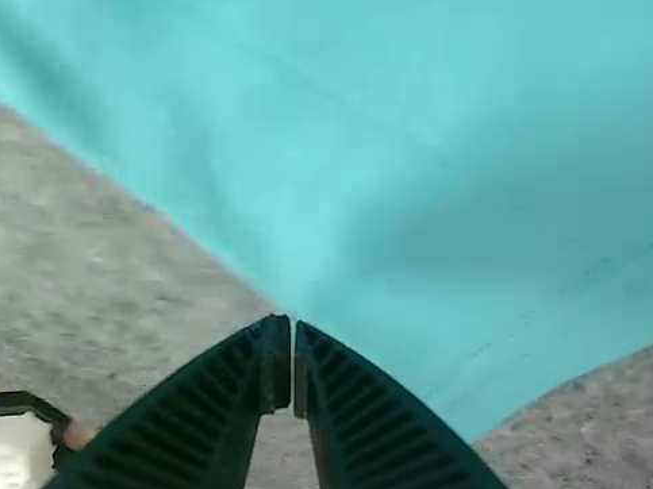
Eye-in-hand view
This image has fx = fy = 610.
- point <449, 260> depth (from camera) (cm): 15.2
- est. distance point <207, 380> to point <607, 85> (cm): 9.5
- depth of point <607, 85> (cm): 11.9
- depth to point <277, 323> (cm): 12.9
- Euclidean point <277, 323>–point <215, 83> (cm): 5.4
